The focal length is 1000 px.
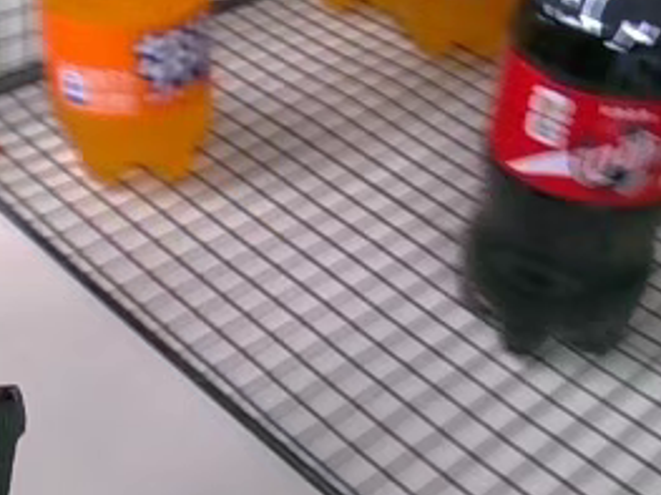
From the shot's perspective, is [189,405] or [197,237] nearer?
[189,405]

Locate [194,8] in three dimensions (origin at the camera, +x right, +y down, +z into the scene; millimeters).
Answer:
(-46, -80, 342)

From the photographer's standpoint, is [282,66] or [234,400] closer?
[234,400]

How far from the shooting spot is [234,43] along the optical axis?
18.86 inches

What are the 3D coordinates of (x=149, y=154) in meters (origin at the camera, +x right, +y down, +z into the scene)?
(-0.066, -0.033, 0.362)

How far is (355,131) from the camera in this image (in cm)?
42.7

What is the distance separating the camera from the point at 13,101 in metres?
0.42

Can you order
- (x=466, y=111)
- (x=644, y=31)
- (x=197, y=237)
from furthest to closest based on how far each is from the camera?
(x=466, y=111), (x=197, y=237), (x=644, y=31)

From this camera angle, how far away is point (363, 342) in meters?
0.33

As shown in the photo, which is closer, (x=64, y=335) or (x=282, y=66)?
(x=64, y=335)

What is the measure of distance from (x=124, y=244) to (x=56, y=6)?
3.29 inches

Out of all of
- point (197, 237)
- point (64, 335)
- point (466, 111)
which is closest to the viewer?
point (64, 335)

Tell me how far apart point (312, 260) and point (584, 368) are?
0.332ft

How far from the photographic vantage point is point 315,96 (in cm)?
44.6

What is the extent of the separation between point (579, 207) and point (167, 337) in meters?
0.13

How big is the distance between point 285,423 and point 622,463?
0.10 metres

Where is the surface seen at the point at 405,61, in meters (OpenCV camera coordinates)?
(0.035, -0.085, 0.475)

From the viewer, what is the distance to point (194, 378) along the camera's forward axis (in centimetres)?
30.7

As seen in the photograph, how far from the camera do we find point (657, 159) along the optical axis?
28.3cm

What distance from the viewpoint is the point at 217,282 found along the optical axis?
13.57 inches

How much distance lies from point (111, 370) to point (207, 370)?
0.098 ft

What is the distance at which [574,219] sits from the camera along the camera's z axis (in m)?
0.30

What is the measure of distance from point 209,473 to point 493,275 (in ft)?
0.36
